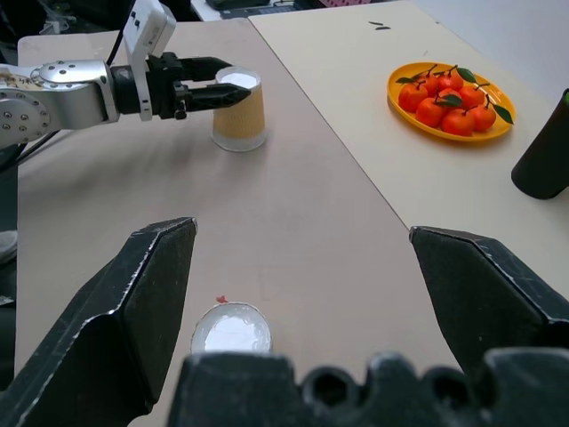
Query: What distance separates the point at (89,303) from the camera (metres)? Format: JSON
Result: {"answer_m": 0.058}
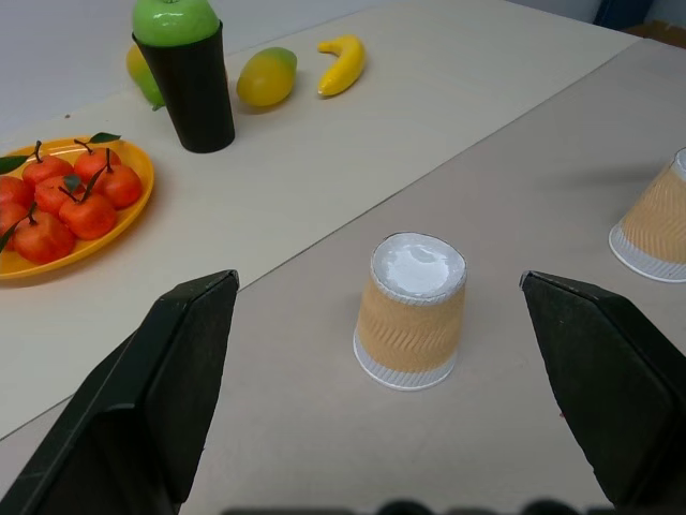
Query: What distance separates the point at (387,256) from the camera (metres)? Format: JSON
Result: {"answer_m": 0.240}
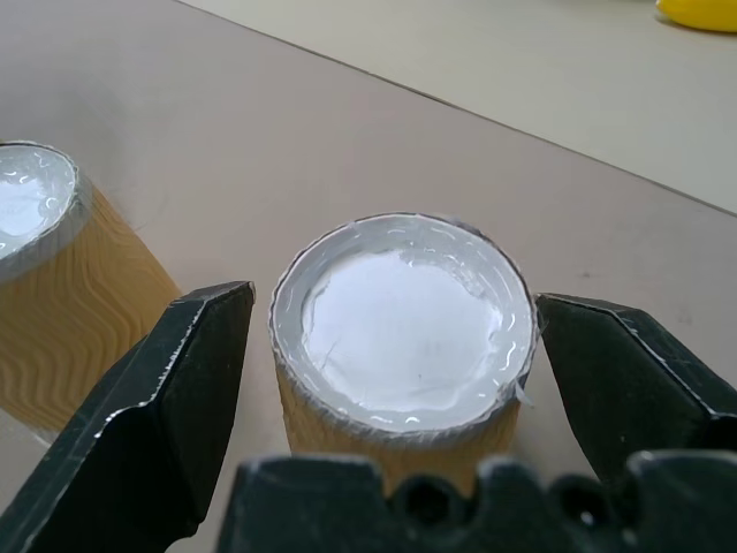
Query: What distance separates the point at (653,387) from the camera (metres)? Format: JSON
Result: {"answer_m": 0.065}
